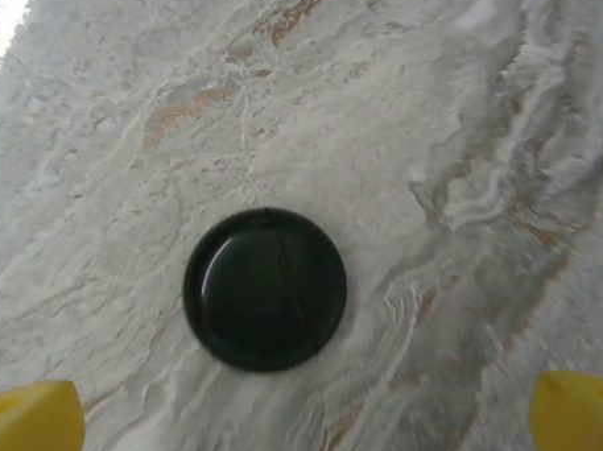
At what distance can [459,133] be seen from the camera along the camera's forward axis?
0.598ft

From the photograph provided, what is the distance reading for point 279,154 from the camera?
169 millimetres

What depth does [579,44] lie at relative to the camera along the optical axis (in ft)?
0.632

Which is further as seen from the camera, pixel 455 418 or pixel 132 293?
pixel 455 418

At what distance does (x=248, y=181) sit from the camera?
0.167 metres

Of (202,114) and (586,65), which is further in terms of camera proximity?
(586,65)

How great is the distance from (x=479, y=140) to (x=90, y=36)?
135 mm

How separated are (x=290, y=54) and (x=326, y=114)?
0.075 ft

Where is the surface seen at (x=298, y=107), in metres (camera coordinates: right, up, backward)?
(-0.001, 0.039, -0.170)

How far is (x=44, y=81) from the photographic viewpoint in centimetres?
15.3

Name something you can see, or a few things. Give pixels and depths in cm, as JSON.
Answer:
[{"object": "black round disc", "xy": [264, 289], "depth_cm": 15.0}]

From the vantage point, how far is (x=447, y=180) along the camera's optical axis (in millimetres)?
182

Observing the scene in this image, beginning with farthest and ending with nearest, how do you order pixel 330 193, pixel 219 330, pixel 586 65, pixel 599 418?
pixel 586 65
pixel 330 193
pixel 219 330
pixel 599 418

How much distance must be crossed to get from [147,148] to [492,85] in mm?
124

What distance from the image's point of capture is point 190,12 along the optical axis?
0.532 ft

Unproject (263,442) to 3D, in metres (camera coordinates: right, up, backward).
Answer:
(-0.012, -0.070, -0.169)

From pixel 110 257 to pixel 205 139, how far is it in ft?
0.155

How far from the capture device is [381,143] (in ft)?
0.579
